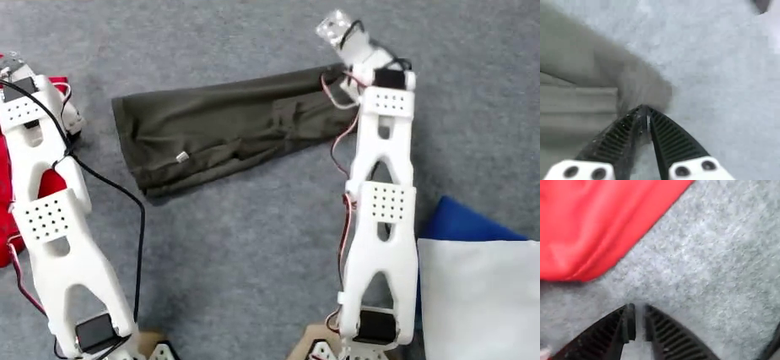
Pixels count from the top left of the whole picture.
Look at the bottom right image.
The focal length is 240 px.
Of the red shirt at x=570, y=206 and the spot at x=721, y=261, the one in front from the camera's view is the red shirt at x=570, y=206.
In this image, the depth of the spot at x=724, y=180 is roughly 11 cm.
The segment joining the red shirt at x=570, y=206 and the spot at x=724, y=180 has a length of 7 cm.
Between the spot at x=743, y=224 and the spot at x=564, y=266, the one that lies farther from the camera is the spot at x=743, y=224.
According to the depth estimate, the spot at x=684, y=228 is 12 cm from the camera.
